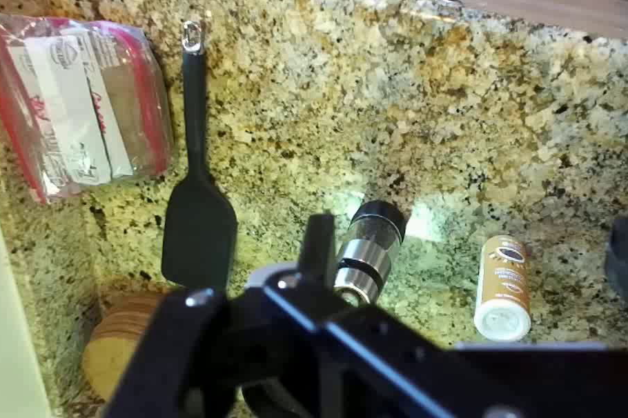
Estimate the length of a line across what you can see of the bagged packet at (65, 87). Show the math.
Real size ≈ 15.7 cm
Edges: (0, 117), (149, 49)
Apparent size = sqrt((149 - 0)^2 + (117 - 49)^2) = 164 px
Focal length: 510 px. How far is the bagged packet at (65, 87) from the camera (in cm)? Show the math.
Depth = focal length * real size / apparent size = 510 * 15.7 / 164 = 48.8 cm
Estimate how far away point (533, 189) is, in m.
0.516
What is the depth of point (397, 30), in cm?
46.9
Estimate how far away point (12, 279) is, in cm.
60.7
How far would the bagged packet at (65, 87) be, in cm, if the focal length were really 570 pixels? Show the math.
Depth = focal length * real size / apparent size = 570 * 15.7 / 164 = 54.6 cm
